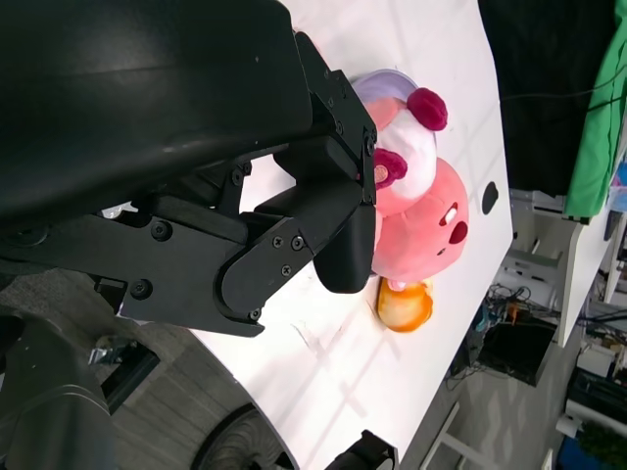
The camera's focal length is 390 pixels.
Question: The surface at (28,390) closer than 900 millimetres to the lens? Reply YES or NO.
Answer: YES.

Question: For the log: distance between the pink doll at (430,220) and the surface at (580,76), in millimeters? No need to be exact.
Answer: 710 millimetres.

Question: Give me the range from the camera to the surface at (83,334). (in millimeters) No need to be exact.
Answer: 883 millimetres.

